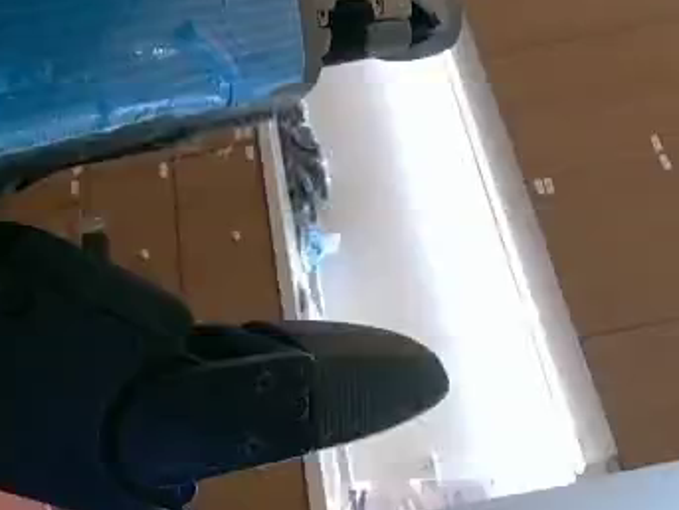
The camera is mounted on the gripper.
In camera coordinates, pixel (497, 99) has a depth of 2.39 m.
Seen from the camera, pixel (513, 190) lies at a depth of 2.28 m.
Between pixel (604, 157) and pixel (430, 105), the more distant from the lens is pixel (430, 105).
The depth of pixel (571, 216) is 2.14 m.
